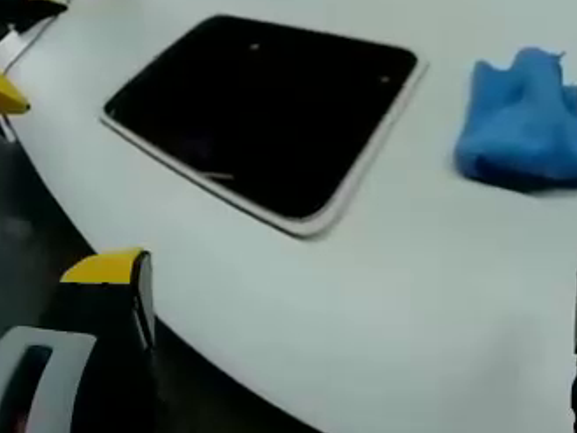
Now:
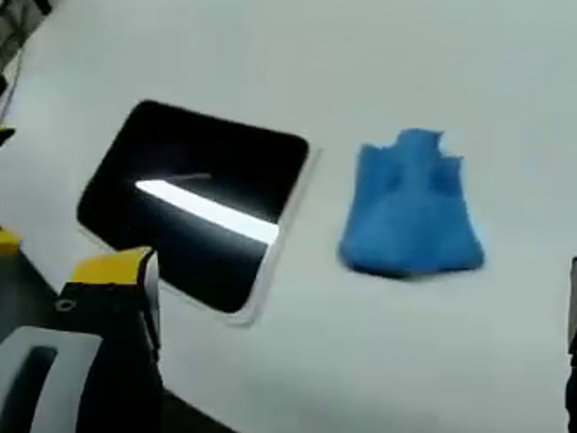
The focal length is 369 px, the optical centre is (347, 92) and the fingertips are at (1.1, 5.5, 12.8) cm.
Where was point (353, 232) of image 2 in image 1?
[472, 132]
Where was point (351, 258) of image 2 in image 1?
[472, 155]
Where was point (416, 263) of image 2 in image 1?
[552, 164]
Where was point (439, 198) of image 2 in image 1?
[566, 113]
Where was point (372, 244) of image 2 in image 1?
[499, 141]
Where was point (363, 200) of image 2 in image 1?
[481, 107]
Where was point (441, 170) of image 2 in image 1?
[563, 91]
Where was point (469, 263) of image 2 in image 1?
out of view
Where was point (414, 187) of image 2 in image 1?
[542, 94]
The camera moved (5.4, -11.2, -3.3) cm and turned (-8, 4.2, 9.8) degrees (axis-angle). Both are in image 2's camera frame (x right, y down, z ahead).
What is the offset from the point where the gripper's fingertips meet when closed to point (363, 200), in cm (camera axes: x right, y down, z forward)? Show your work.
Same point in image 1: (481, 107)
Lens distortion: small
Corrected for the turn = (481, 107) rotated by (8, -4.2, -9.8) degrees = (448, 35)
Parallax in y = 35 - 200 = -165 px
Pixels from centre = 35 - 92 = -57 px
Depth = (focal length × move down - pixels from centre × move ahead) / parallax = (369 × (-11.2) - (-57) × (-3.3)) / (-165) = (-4132.8 - 188.1) / (-165) = -4320.9 / (-165) = 26.2 cm
Right of the camera ≈ 1.2 cm
Down from the camera ≈ 8.0 cm
Offset = (right, down, depth) - fingertips = (1.2, 8.0, 26.2) - (1.1, 5.5, 12.8) = (0.1, 2.5, 13.4) cm
Between the fingers? no
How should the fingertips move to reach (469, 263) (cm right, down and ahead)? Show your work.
Same point in image 1: out of view, so can't triangulate
Depth by eye ≈ 21.3 cm
Right of the camera ≈ 7.9 cm
Down from the camera ≈ 11.2 cm
Offset = (right, down, depth) - fingertips = (7.9, 11.2, 21.3) - (1.1, 5.5, 12.8) = (6.8, 5.7, 8.5) cm
Between the fingers? no
